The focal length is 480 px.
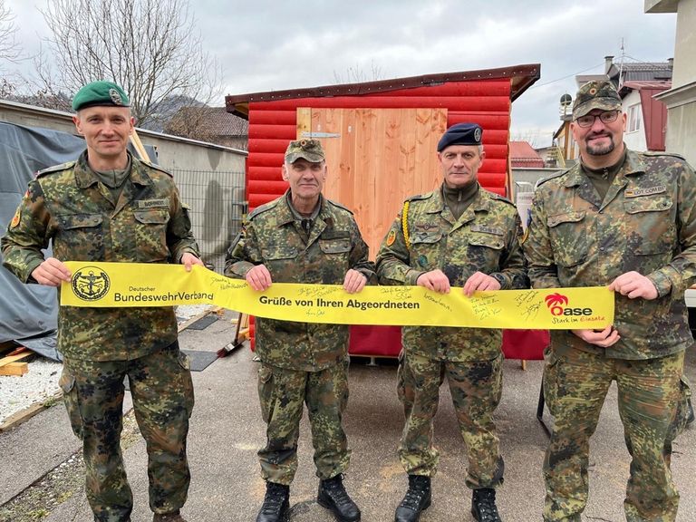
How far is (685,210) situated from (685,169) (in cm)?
19

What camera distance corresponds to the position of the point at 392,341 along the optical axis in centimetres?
402

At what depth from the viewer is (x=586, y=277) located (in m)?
2.16

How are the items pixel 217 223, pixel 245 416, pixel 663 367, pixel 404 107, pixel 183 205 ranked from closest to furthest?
pixel 663 367 < pixel 183 205 < pixel 245 416 < pixel 404 107 < pixel 217 223

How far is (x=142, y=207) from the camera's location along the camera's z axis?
2.26 metres

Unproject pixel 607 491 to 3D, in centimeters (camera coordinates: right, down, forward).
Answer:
(157, 139, 290)

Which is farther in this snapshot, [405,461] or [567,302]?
[405,461]

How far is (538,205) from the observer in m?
2.30

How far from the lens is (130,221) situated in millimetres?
2246

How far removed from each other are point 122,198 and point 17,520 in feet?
6.13

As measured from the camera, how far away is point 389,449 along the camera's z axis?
11.1 ft

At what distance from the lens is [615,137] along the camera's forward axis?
2104 mm

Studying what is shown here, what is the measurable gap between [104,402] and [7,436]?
1.90m

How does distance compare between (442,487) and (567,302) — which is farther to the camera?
(442,487)

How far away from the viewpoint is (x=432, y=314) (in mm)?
2418

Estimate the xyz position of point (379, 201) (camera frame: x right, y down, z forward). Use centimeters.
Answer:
(32, -60, 487)

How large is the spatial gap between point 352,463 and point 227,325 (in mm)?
3868

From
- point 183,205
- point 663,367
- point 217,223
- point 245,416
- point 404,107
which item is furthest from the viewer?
point 217,223

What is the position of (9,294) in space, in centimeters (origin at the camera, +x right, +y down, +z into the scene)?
(-342, 34, 484)

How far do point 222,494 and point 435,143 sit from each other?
3.56m

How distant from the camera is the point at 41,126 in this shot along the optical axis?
18.8ft

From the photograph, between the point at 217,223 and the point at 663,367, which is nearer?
the point at 663,367

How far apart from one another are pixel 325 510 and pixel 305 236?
154 cm
